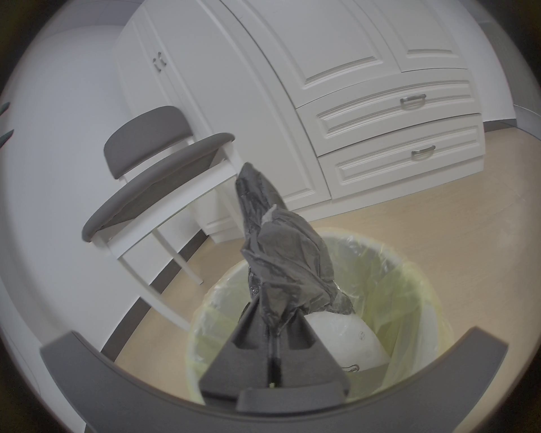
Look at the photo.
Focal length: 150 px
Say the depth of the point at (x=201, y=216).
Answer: Roughly 84.2 cm.
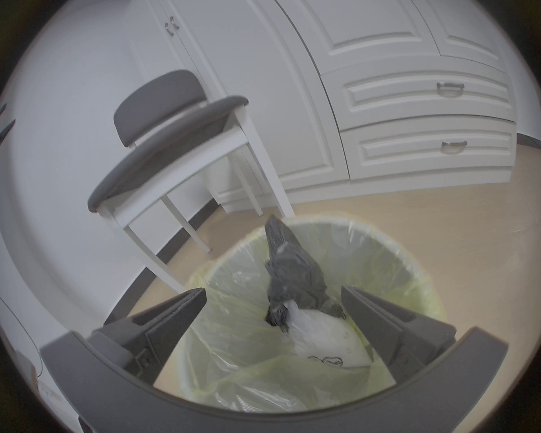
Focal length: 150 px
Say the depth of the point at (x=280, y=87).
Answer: Roughly 38.1 cm.
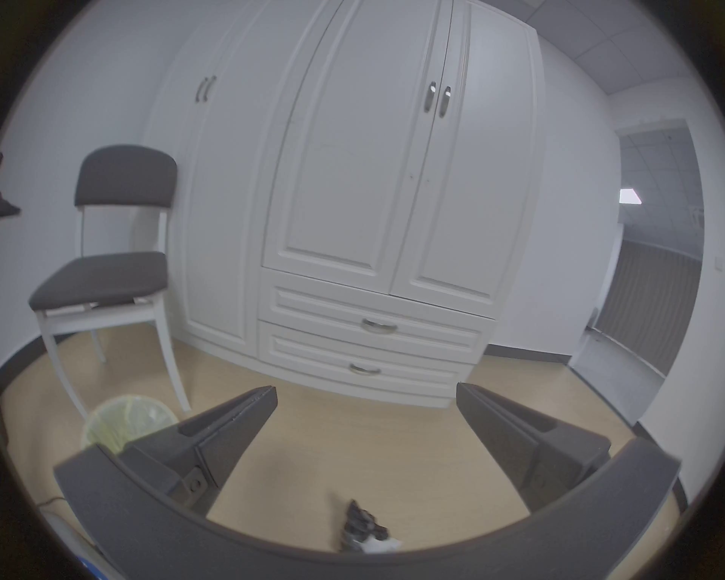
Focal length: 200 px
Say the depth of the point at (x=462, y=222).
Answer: Roughly 50.7 cm.
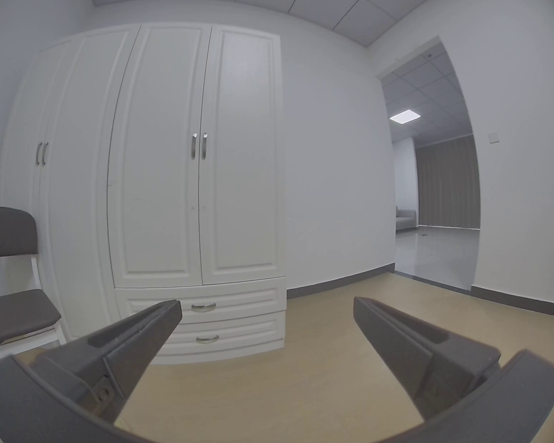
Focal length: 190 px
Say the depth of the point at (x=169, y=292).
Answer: Roughly 70.4 cm.
